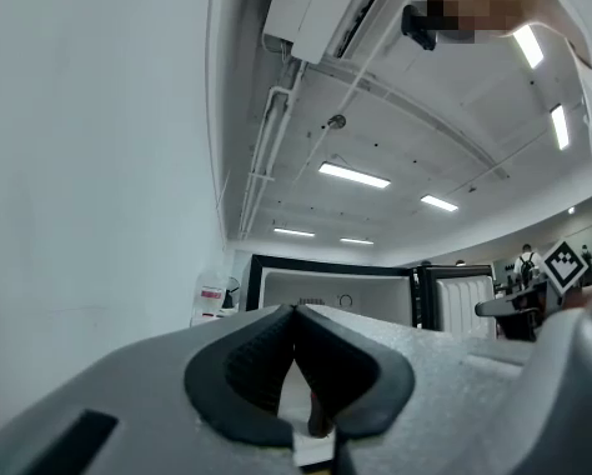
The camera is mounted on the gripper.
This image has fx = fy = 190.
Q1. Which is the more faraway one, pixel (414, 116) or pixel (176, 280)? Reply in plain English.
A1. Checking pixel (414, 116) against pixel (176, 280), the farther from the camera turns out to be pixel (414, 116).

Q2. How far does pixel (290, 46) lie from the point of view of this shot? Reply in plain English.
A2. Pixel (290, 46) sits 42.6 inches from the camera.

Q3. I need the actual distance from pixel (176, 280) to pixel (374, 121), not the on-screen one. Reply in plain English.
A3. Between pixel (176, 280) and pixel (374, 121), the distance is 119.6 inches.

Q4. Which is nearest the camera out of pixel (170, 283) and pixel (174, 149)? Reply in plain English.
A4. Weighing pixel (170, 283) against pixel (174, 149) for camera distance, the nearer is pixel (174, 149).

